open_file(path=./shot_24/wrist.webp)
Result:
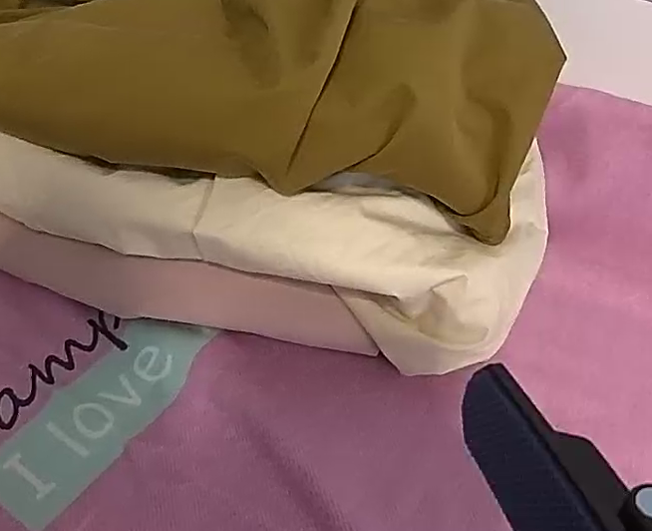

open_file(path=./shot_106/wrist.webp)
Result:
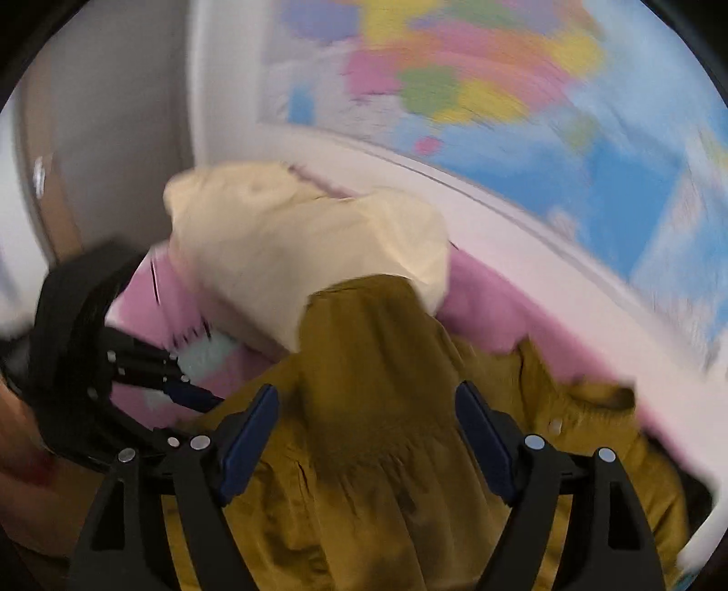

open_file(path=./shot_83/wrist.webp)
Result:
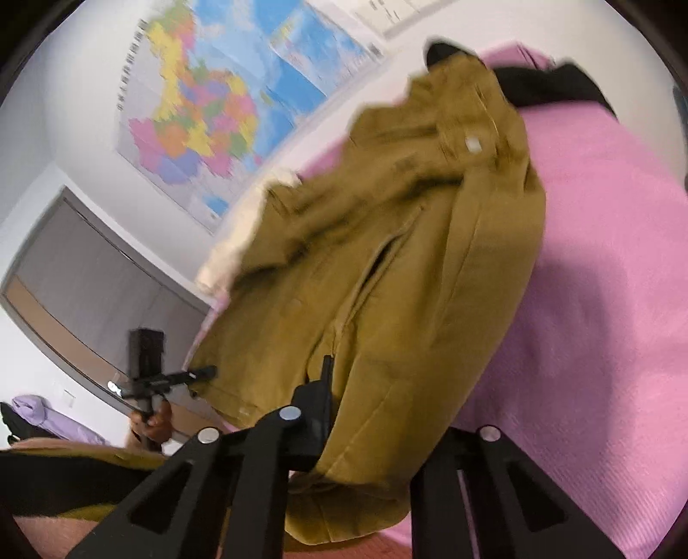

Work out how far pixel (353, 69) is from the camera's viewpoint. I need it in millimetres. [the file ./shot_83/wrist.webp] 392 mm.
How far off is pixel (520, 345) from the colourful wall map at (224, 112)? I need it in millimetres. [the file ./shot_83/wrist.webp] 791 mm.
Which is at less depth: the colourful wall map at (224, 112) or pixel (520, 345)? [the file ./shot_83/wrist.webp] Pixel (520, 345).
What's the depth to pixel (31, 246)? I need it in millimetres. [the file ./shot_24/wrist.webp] 300 mm.
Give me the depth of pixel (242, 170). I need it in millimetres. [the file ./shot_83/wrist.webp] 727 mm.
